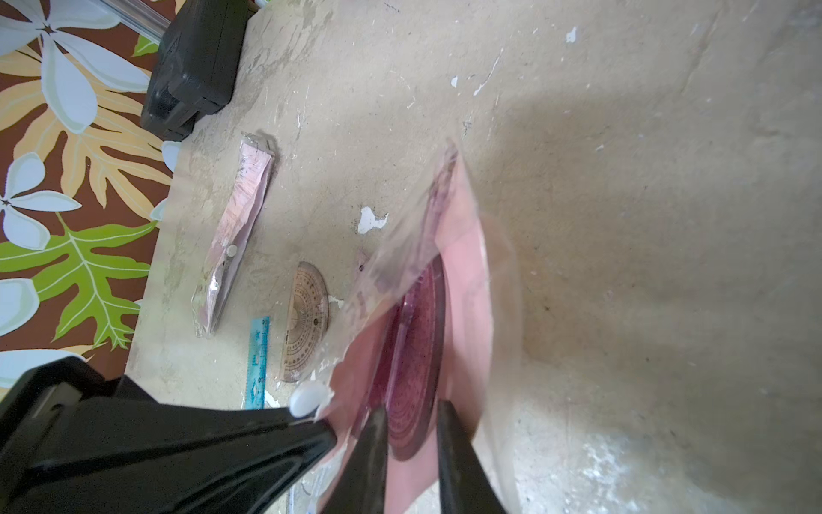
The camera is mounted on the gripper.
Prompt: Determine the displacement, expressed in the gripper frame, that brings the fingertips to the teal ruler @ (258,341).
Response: Left: 15.2 centimetres / down: 11.1 centimetres / forward: 15.7 centimetres.

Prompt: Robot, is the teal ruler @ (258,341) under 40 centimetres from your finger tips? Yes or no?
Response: Yes.

